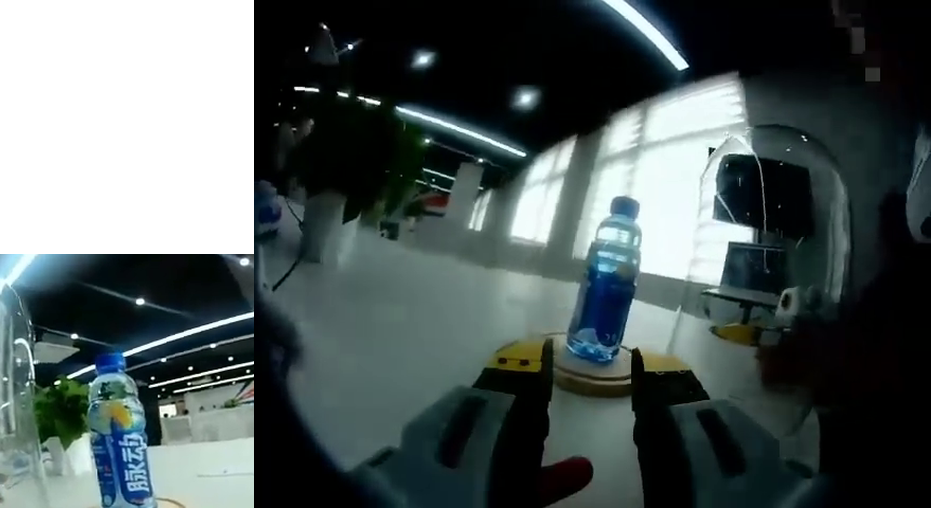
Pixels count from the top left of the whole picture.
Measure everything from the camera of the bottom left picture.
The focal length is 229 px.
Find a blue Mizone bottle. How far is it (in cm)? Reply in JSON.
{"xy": [120, 454], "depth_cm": 24.6}
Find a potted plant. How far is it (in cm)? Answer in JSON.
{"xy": [61, 411], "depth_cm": 62.8}
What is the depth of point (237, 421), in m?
1.164
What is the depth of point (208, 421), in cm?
125.4
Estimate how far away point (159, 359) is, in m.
5.233
